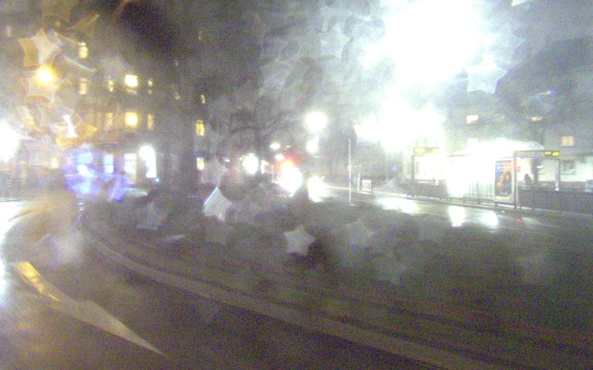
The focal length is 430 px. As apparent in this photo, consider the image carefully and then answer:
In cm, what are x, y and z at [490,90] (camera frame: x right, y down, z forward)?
(2482, -1199, 5861)

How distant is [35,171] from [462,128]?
167ft

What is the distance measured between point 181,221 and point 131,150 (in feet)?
112

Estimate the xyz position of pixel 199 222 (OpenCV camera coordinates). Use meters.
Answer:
(-2.08, 0.79, 8.97)

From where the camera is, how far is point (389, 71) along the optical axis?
786 centimetres

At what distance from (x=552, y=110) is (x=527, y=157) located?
134ft

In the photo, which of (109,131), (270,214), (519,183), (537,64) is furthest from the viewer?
(537,64)

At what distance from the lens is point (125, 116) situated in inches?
1577

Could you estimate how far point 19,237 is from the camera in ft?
31.3

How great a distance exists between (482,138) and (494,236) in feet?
183

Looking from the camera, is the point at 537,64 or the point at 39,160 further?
the point at 537,64

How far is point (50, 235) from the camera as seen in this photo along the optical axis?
401 inches

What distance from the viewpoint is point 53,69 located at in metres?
41.5

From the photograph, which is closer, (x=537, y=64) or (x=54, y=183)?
(x=54, y=183)

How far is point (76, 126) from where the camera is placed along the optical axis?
135 feet

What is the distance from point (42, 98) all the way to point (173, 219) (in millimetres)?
41775

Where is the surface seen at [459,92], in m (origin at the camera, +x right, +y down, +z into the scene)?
(21.28, -11.93, 59.26)

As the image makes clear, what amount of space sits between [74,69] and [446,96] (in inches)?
1832

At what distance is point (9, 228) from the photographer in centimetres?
1082

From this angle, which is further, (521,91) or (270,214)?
(521,91)

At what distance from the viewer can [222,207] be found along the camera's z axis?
11124 millimetres

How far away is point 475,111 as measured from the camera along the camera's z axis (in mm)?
56918

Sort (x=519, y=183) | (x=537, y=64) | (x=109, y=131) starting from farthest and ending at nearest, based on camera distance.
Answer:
(x=537, y=64) > (x=109, y=131) > (x=519, y=183)
